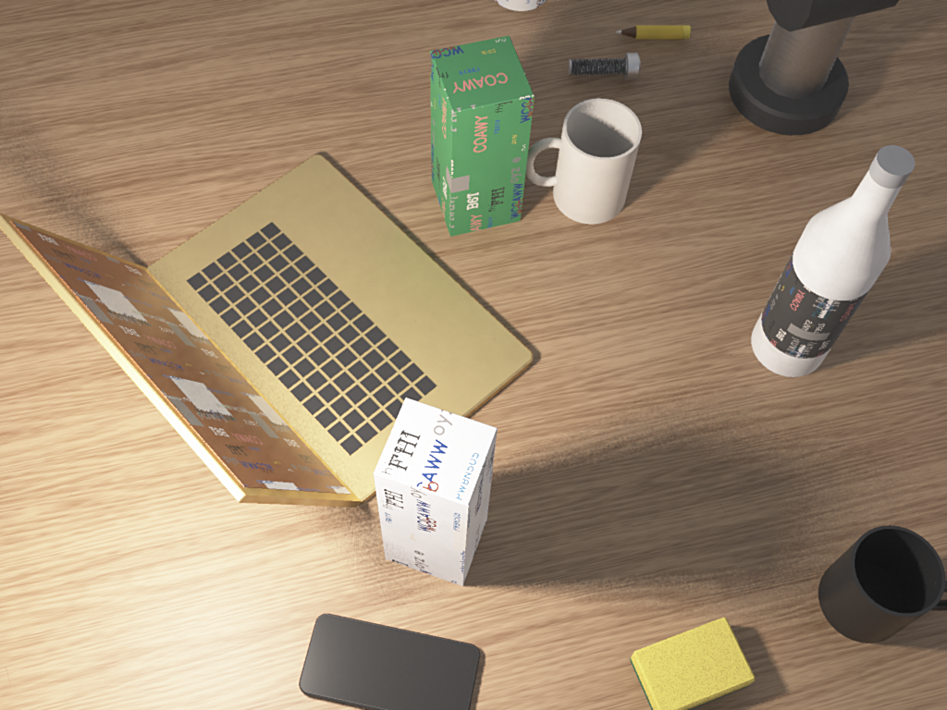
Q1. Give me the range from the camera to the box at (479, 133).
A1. Depth: 103.9 centimetres.

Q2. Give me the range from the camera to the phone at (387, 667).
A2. Depth: 95.4 centimetres.

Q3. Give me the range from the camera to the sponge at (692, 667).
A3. Depth: 94.4 centimetres.

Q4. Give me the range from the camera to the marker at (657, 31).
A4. Depth: 131.0 centimetres.

